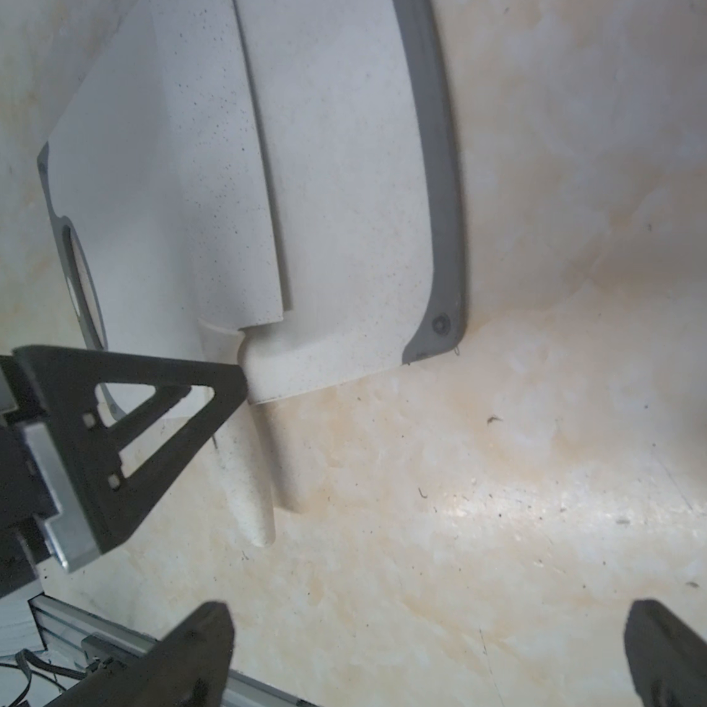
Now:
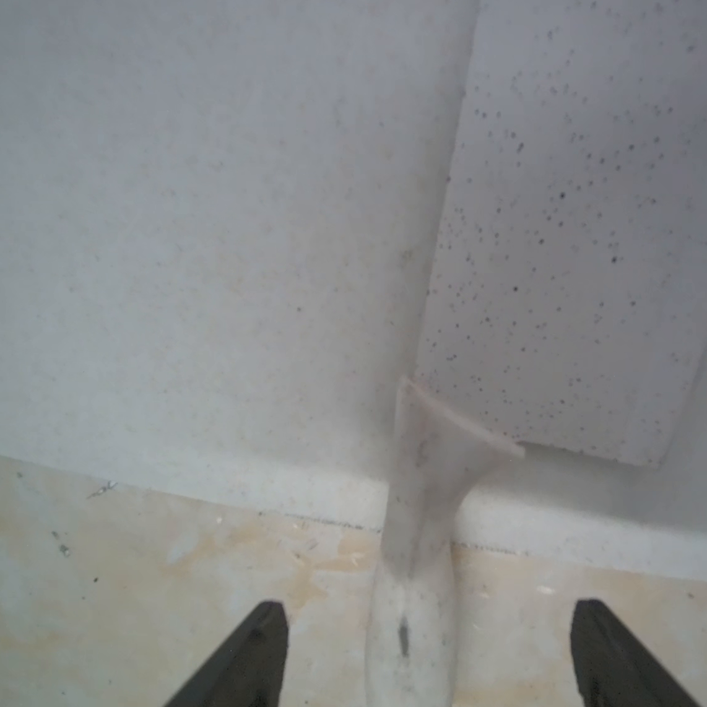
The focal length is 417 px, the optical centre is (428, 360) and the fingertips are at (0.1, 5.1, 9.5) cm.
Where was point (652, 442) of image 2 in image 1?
[284, 305]
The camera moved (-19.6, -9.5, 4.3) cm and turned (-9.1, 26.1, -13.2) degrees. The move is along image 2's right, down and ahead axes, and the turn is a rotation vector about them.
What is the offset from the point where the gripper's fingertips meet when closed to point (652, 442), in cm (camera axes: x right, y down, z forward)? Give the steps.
Same point in image 1: (284, 305)
Lens distortion: small
With the camera's turn undone = (284, 305) rotated by (9.1, -26.1, 13.2) degrees = (30, 131)
Disparity in x = 30 − 652 = -622 px
Pixels from centre = 30 − 428 = -398 px
Depth = (focal length × move right − pixels from centre × move ahead) / disparity = (417 × (-19.6) − (-398) × 4.3) / (-622) = (-8173.2 − (-1711.4)) / (-622) = -6461.8 / (-622) = 10.4 cm
Right of the camera = (x − centre x) × depth / focal length = (652 − 428) × 10.4 / 417 = 5.6 cm
Down from the camera = (y − centre y) × depth / focal length = (442 − 360) × 10.4 / 417 = 2.0 cm
Offset = (right, down, depth) − fingertips = (5.6, 2.0, 10.4) − (0.1, 5.1, 9.5) = (5.5, -3.1, 0.9) cm
Between the fingers? no
